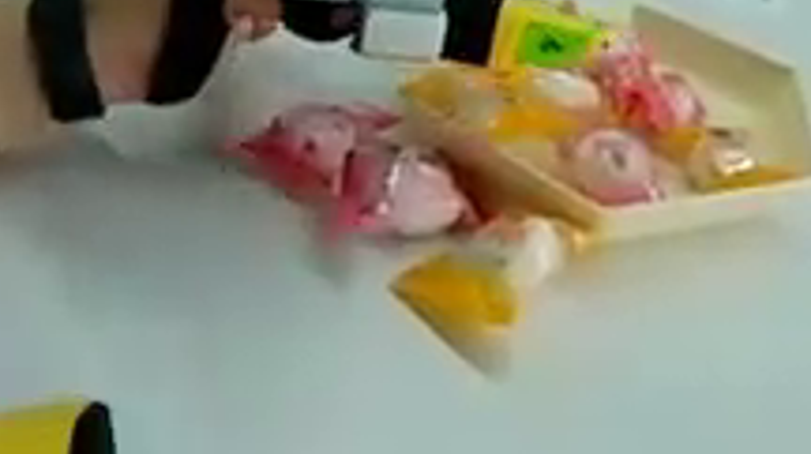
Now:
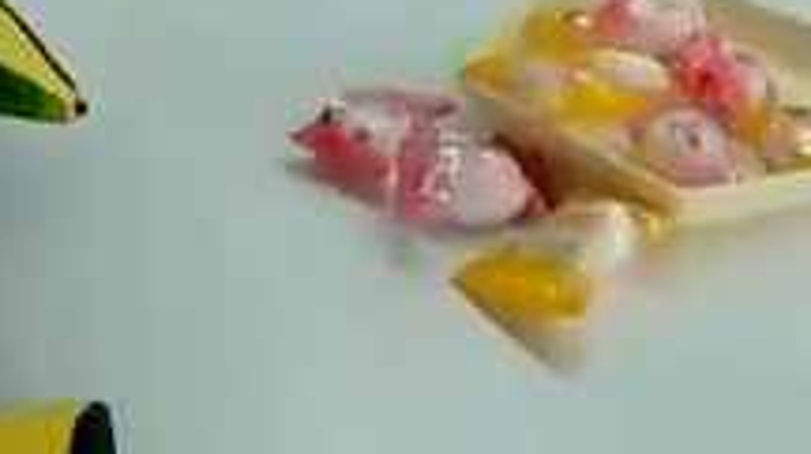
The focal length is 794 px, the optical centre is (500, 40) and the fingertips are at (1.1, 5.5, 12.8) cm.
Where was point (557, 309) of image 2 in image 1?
[487, 318]
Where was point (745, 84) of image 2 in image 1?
[673, 104]
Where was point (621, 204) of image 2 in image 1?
[547, 220]
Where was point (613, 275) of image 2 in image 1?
[539, 289]
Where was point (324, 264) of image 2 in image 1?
[272, 270]
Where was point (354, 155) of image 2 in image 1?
[302, 165]
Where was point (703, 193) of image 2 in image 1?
[626, 211]
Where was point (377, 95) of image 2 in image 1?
[323, 108]
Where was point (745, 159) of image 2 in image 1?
[669, 177]
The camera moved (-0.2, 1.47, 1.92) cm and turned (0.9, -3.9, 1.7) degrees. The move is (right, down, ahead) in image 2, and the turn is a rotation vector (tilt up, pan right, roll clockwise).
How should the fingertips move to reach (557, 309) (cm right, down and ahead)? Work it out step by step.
Match in image 1: (487, 318)
Lens distortion: too large to triangulate
Depth ≈ 23.9 cm
Right of the camera ≈ 1.8 cm
Down from the camera ≈ 8.5 cm
From the fingertips = (right, down, depth) - fingertips = (1.8, 8.5, 23.9) - (1.1, 5.5, 12.8) = (0.7, 3.0, 11.1) cm
Is that point where the fingertips would close? no
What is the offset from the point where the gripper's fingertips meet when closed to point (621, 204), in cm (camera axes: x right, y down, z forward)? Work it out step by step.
Match in image 1: (547, 220)
Lens distortion: small
Corrected for the turn = (547, 220) rotated by (-0.9, 3.9, -1.7) degrees = (607, 232)
Parallax in y = 232 - 204 = 28 px
Pixels from centre = 232 - 40 = 192 px
Depth = (focal length * move down - pixels from centre * move ahead) / parallax = (794 * 1.47 - 192 * 1.92) / 28 = (1167.18 - 368.64) / 28 = 798.54 / 28 = 28.5 cm
Right of the camera ≈ 4.4 cm
Down from the camera ≈ 6.1 cm
From the fingertips = (right, down, depth) - fingertips = (4.4, 6.1, 28.5) - (1.1, 5.5, 12.8) = (3.3, 0.6, 15.7) cm
Is that point where the fingertips would close? no
